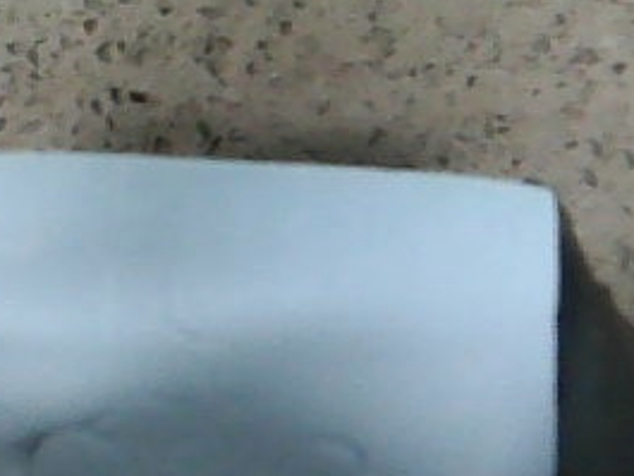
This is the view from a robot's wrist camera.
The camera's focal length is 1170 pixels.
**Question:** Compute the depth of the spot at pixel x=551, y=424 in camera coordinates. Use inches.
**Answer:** 4.2 in

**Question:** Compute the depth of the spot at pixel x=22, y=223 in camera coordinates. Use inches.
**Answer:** 4.0 in

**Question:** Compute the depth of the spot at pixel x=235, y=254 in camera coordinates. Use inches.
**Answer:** 4.0 in

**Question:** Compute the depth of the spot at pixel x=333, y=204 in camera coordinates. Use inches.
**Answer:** 4.1 in

